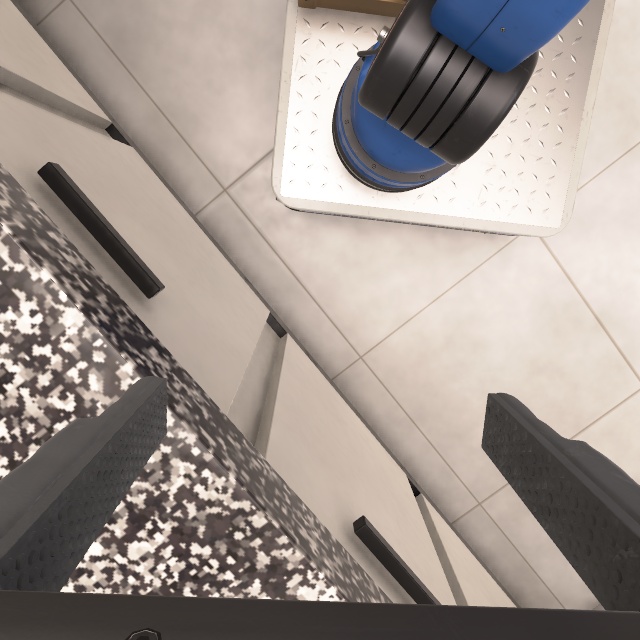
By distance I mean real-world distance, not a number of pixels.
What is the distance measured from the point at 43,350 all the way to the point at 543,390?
1218 millimetres

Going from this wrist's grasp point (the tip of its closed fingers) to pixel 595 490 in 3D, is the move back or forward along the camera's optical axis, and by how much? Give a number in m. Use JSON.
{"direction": "back", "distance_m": 0.075}

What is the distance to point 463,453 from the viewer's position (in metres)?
1.267

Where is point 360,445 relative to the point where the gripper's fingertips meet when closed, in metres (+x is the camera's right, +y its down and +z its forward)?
(0.075, 0.203, 0.763)

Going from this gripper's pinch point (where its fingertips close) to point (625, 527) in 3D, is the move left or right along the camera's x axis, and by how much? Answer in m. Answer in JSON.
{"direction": "right", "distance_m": 0.067}

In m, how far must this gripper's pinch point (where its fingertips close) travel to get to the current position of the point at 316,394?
0.741

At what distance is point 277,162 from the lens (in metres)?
0.865

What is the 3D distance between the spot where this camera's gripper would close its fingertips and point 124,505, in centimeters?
13.2

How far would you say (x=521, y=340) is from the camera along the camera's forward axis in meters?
1.214

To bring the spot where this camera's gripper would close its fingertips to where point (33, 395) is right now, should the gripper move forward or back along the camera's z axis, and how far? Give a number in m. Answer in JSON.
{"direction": "forward", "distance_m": 0.044}

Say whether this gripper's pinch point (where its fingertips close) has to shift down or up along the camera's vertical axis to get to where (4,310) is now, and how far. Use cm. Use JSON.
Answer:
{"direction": "up", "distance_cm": 4.2}

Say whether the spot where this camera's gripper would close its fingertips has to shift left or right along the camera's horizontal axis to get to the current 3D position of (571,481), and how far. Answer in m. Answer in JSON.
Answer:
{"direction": "right", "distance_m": 0.066}

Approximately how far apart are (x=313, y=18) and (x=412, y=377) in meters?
0.785

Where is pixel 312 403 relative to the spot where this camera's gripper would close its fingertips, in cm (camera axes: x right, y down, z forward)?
(-1.6, 10.5, 65.9)

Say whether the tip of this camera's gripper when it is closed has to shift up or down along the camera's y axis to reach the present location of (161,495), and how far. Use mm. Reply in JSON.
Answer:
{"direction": "down", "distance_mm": 53}

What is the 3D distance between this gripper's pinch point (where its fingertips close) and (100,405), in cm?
12.1

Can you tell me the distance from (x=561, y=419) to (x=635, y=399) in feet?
0.617

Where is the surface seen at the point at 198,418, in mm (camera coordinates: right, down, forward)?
(-65, 53, 269)

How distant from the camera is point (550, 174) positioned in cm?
87.9

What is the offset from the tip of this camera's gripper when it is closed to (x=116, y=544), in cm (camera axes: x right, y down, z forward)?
(-11.0, 8.0, 6.1)
